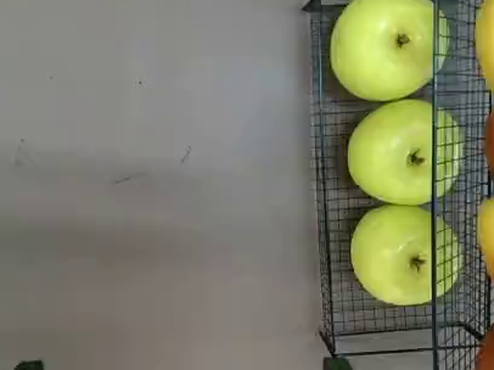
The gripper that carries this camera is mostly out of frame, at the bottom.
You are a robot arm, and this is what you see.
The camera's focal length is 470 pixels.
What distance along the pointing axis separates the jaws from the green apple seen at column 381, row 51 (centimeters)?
30.8
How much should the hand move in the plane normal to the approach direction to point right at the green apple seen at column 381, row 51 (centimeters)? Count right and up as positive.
16.5, 15.7
